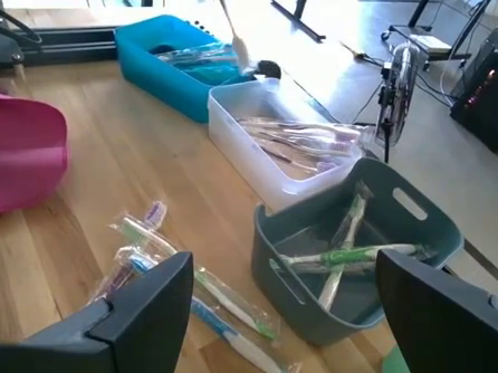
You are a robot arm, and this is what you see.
| the grey bin at <357, 262> horizontal offset from tool tip | right by 0.094 meters |
| axial distance tip to the grey bin at <357, 262> | 0.237 meters |
| EE vertical move in image to aim at the grey bin at <357, 262> | down |
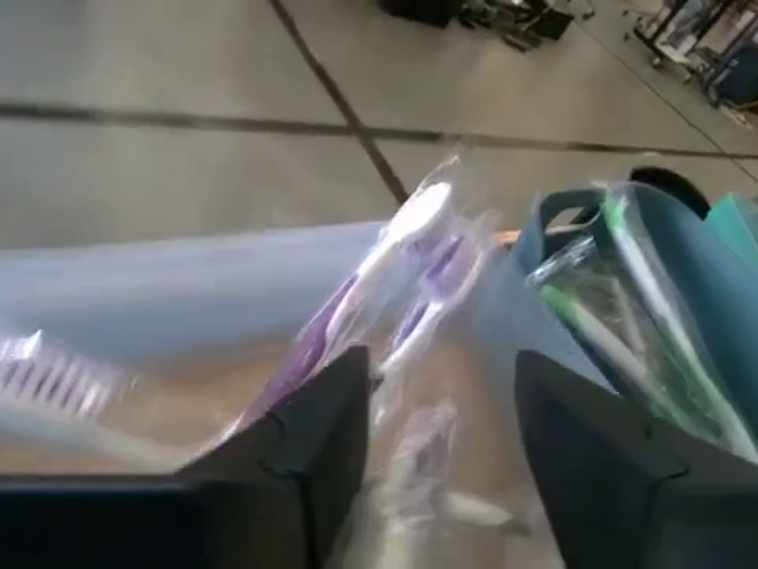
| the purple-handled wrapped toothbrush at <408, 260> horizontal offset from tool tip | left by 0.006 meters |
| axial distance tip to the purple-handled wrapped toothbrush at <408, 260> | 0.072 meters |
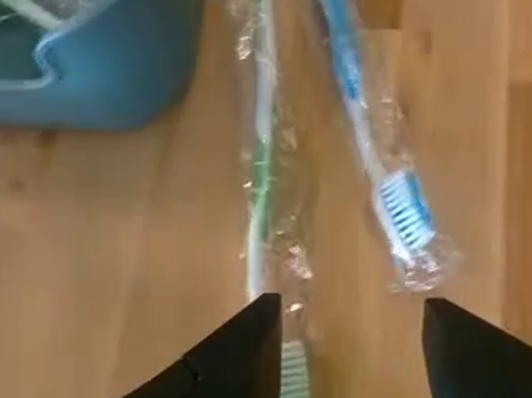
| the wrapped green toothbrush at <267, 211> horizontal offset from tool tip | left by 0.025 meters |
| axial distance tip to the wrapped green toothbrush at <267, 211> | 0.088 meters |
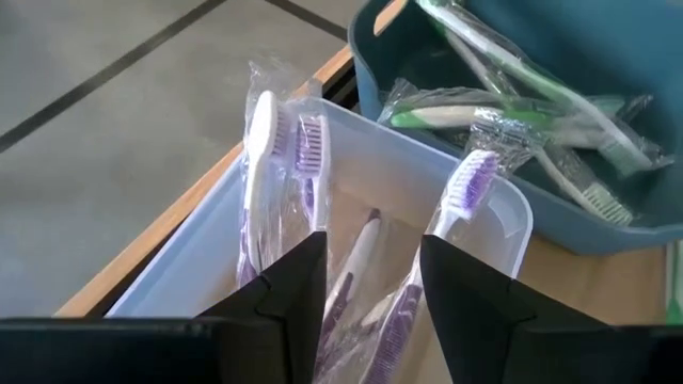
| the grey bin at <598, 229> horizontal offset from tool tip | right by 0.116 meters |
| axial distance tip to the grey bin at <598, 229> | 0.057 meters |
